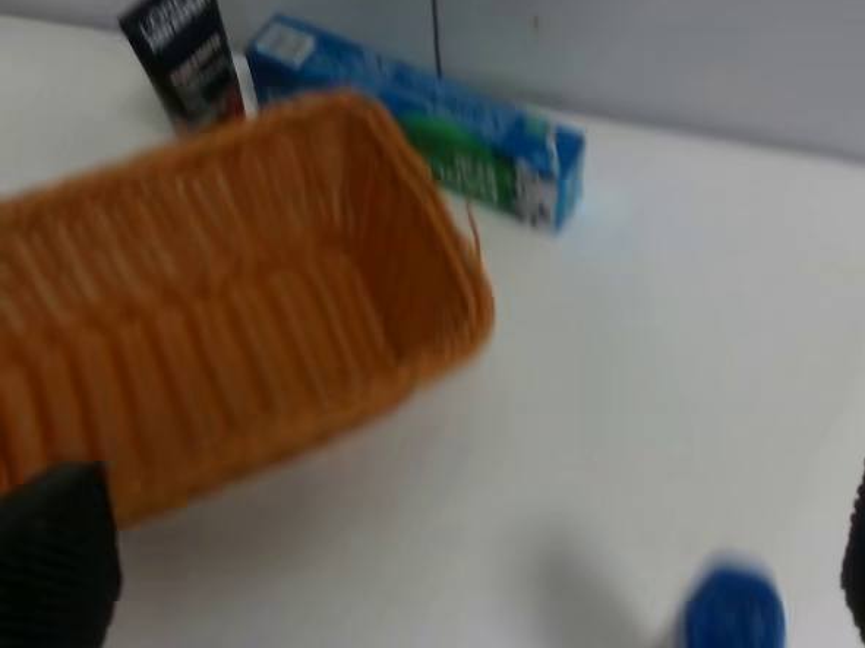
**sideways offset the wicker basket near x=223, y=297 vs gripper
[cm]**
For the wicker basket near x=223, y=297: 14.7 cm to the left.

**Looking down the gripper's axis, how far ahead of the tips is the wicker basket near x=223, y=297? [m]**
About 0.389 m.

